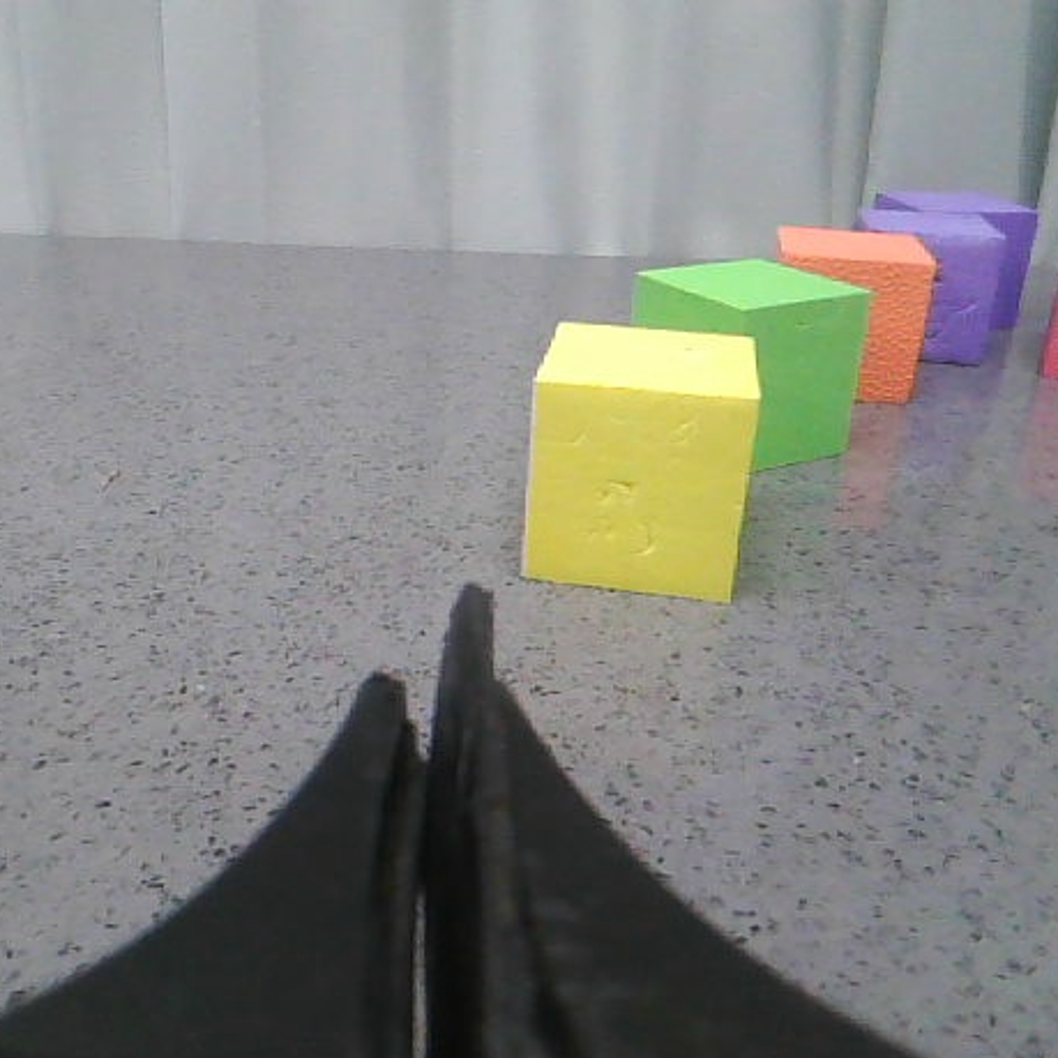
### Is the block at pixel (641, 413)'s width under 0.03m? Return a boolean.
false

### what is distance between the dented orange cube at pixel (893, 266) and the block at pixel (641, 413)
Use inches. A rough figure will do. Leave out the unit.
8

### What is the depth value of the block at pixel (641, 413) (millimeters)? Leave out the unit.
303

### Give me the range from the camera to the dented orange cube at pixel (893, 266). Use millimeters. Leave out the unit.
458

